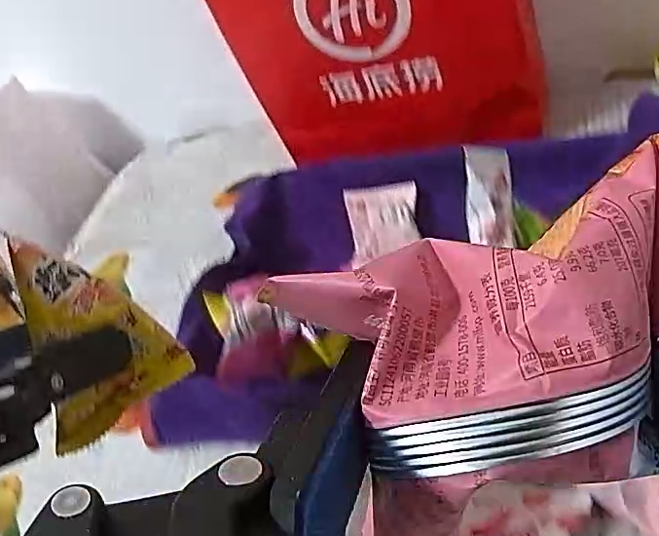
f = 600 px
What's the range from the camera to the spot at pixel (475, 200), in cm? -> 31.5
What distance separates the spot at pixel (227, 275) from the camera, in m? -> 0.421
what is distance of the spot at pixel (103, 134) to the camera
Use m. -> 0.749
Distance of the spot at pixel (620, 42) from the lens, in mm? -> 465
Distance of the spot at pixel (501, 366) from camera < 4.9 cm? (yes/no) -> no
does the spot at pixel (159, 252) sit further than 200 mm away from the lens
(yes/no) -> yes
